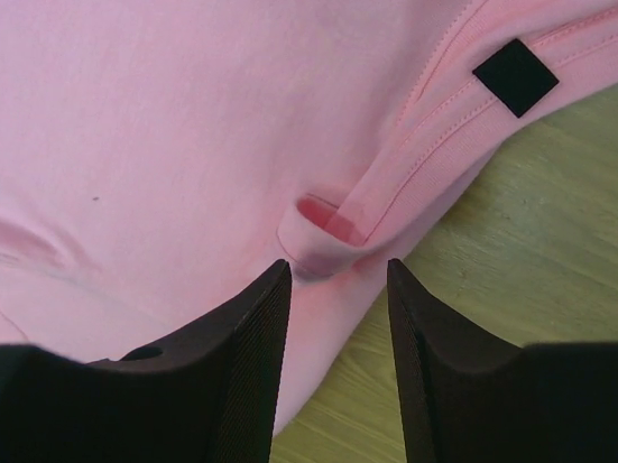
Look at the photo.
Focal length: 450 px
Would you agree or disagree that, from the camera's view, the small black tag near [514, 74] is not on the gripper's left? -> agree
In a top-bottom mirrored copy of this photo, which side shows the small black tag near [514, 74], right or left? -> right
